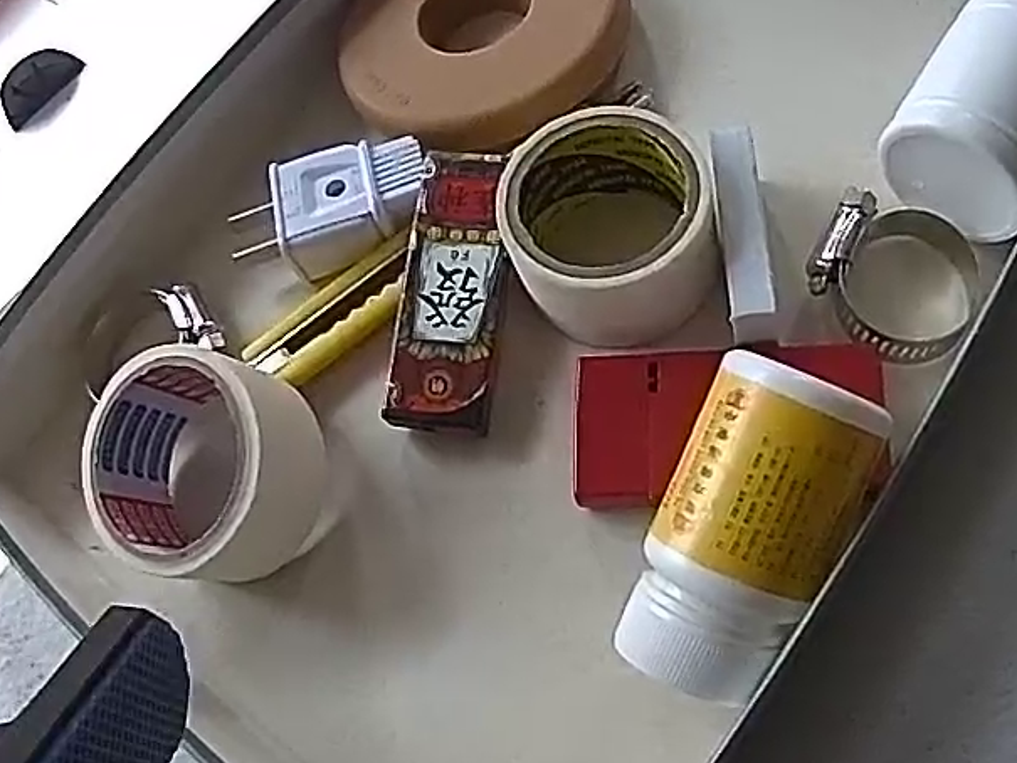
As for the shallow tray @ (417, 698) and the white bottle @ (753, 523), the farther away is the shallow tray.
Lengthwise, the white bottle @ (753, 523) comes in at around 2.4 inches.
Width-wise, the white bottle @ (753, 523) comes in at 1.3 inches.
